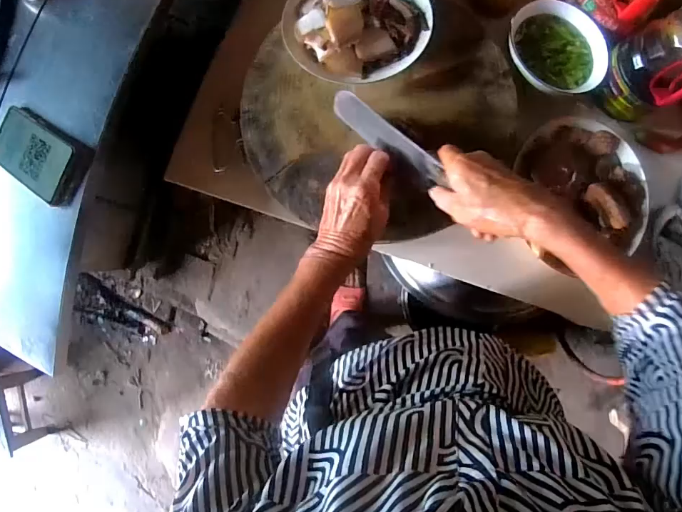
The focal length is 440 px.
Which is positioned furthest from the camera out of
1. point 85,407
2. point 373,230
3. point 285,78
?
point 85,407

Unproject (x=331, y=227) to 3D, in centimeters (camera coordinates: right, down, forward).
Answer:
(-1.0, -2.8, 43.2)

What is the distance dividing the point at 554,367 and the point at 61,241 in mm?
1273

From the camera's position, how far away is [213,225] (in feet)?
3.892

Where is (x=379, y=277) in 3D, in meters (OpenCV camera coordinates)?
(0.108, 0.059, 1.221)

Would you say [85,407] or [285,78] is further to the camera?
[85,407]

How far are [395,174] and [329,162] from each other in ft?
0.249

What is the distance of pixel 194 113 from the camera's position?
555 millimetres

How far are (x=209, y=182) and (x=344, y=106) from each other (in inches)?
8.68

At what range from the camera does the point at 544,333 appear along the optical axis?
0.981 meters

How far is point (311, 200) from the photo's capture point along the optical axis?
0.492 meters

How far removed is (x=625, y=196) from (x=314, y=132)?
40.1cm

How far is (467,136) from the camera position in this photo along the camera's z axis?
48.4cm

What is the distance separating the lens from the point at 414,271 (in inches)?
34.99

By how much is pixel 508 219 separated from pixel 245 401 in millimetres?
260

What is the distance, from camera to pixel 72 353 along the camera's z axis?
1.342m

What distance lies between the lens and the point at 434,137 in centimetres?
49.1

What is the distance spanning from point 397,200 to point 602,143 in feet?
0.937

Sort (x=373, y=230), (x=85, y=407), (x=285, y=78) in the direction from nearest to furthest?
1. (x=373, y=230)
2. (x=285, y=78)
3. (x=85, y=407)

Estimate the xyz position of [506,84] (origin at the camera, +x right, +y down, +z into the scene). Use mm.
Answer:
(194, -209, 471)

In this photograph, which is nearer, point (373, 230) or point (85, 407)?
point (373, 230)

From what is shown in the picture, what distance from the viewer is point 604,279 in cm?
28.4
